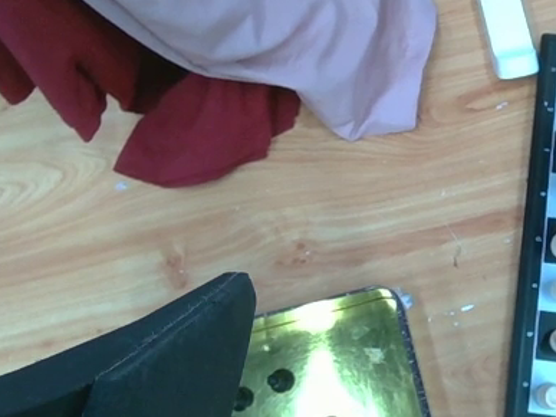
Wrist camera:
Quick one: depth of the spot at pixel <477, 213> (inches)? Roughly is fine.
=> 16 in
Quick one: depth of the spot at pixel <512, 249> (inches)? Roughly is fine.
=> 16 in
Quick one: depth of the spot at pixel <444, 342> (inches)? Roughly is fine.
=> 16 in
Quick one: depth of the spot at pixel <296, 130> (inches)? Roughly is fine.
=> 19 in
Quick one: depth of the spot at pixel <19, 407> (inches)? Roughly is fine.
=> 3 in
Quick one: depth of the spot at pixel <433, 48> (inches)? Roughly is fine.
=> 18 in
